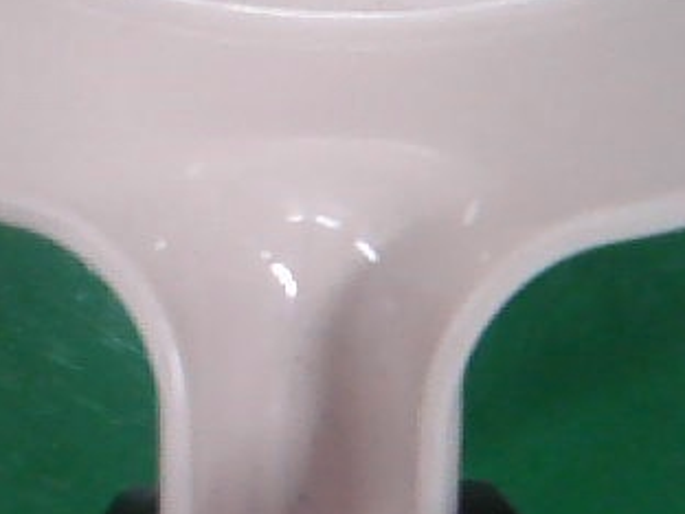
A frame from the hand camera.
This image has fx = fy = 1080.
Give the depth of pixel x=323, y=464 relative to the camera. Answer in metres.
It's roughly 0.107 metres from the lens.
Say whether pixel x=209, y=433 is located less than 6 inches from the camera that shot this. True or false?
true
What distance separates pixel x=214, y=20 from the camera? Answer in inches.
Roughly 6.1 inches from the viewpoint.
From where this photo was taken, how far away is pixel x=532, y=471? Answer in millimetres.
Pixel x=532, y=471 sits about 216 millimetres away.
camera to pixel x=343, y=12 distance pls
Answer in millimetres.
I'd estimate 156 millimetres.
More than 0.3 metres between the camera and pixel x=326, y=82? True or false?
false
